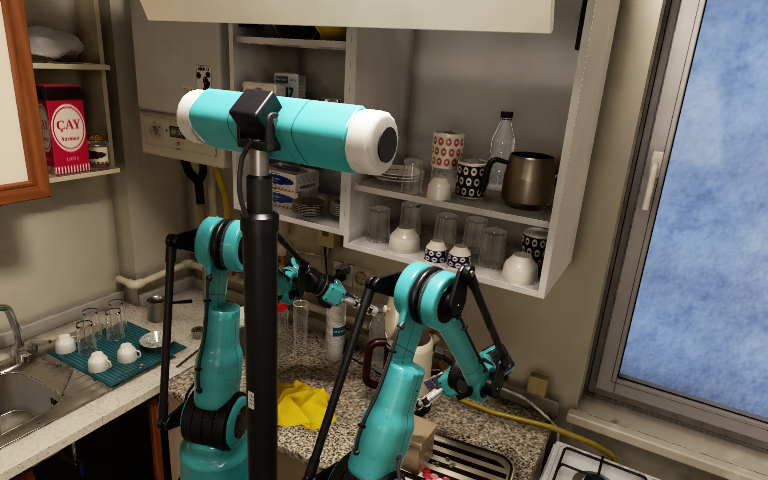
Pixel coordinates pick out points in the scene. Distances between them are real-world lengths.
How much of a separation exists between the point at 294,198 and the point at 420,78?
0.52 metres

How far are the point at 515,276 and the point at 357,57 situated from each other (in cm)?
66.3

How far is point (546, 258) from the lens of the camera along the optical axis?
3.935ft

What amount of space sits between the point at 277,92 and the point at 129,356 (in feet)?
3.25

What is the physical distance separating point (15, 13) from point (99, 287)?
1069 mm

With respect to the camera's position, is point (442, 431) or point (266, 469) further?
point (442, 431)

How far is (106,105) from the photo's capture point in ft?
5.99

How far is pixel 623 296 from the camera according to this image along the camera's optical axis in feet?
5.01

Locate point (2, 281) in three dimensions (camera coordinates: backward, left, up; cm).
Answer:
(-175.7, 126.8, -13.8)

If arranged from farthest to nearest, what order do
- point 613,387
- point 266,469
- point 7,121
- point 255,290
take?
point 613,387
point 7,121
point 266,469
point 255,290

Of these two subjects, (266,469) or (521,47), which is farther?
(521,47)

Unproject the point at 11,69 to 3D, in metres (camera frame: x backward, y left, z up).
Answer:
(-1.366, 0.962, 0.441)

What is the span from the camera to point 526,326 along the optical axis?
161.1cm

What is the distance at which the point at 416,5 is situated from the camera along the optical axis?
923mm

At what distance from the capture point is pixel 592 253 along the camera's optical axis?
145.9cm

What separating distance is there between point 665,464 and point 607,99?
3.398 feet

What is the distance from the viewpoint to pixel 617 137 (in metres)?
1.36

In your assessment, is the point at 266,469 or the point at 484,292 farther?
the point at 484,292

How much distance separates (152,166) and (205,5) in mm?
1048

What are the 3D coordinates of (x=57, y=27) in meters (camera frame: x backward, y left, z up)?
(-1.739, 1.074, 0.699)

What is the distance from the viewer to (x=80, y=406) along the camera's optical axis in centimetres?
152.5

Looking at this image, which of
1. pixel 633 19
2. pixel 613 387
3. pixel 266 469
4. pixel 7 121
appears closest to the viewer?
pixel 266 469

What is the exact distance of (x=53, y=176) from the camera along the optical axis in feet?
5.54
